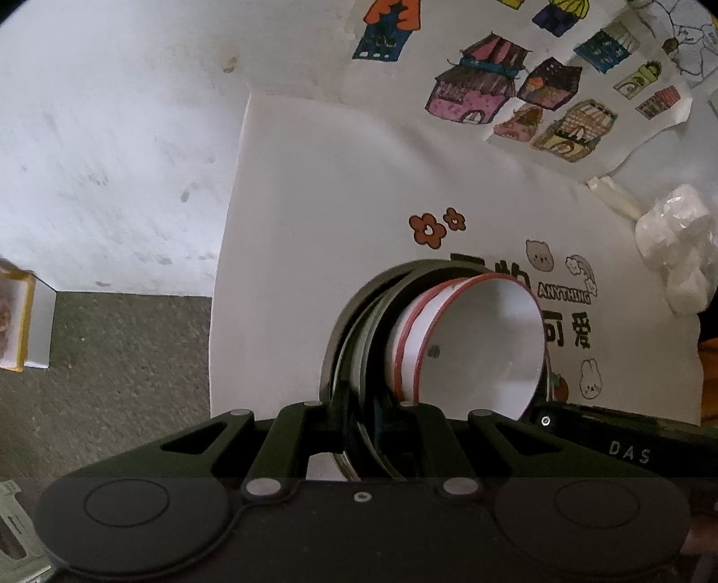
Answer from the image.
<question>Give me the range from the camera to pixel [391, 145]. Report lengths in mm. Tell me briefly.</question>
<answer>Close to 275 mm.</answer>
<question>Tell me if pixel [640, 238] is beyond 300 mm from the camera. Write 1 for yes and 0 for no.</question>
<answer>1</answer>
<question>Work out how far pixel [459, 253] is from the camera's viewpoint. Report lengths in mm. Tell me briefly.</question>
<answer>260 mm.</answer>
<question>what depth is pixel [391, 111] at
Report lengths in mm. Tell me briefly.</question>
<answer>Roughly 286 mm from the viewpoint.</answer>
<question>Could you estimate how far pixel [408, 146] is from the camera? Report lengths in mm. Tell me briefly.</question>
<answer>Roughly 281 mm from the viewpoint.</answer>
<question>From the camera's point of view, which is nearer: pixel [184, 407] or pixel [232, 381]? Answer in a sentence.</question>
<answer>That's pixel [232, 381].</answer>
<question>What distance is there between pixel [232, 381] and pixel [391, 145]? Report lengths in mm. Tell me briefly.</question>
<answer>Best guess: 227 mm.</answer>
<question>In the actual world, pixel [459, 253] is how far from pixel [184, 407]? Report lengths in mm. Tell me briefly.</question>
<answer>~732 mm</answer>
